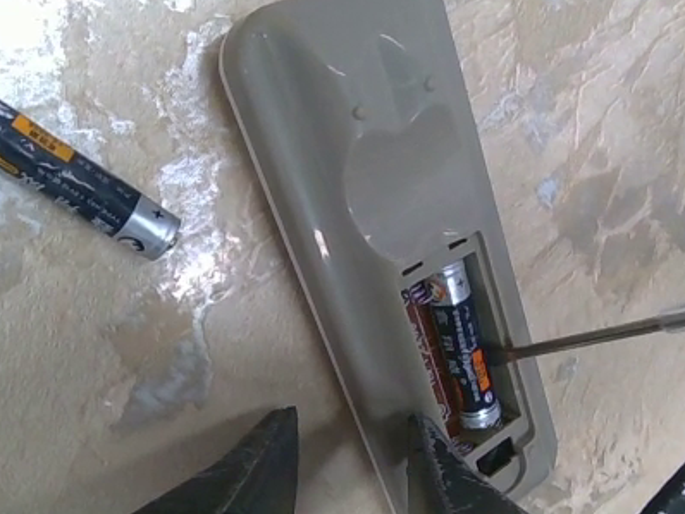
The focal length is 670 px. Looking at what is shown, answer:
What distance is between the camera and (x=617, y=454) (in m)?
0.211

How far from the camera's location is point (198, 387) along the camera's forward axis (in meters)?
0.143

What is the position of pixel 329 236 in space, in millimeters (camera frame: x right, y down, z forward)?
(-2, -4, 131)

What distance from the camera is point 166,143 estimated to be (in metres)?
0.135

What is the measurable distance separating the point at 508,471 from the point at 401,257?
0.216ft

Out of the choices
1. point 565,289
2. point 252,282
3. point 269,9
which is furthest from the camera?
point 565,289

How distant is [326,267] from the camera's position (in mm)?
133

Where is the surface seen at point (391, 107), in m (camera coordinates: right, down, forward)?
(0.010, -0.029, 0.134)

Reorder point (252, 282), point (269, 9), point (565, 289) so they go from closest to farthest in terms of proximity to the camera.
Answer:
point (269, 9) → point (252, 282) → point (565, 289)

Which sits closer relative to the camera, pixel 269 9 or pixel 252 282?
pixel 269 9

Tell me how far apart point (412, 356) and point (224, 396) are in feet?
0.137

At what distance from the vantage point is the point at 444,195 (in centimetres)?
14.4

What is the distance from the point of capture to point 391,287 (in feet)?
0.457

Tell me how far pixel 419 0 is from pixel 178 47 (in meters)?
0.048

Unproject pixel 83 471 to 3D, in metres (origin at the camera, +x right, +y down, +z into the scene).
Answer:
(-0.052, 0.043, 0.133)

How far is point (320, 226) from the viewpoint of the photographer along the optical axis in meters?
0.130

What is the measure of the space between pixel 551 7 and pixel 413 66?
0.063 meters

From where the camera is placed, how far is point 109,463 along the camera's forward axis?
0.136 meters

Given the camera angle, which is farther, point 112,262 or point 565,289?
point 565,289

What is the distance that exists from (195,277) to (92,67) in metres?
0.043

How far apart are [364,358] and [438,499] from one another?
51mm

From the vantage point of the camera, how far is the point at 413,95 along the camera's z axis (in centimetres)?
13.6

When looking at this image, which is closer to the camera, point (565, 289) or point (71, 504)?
point (71, 504)
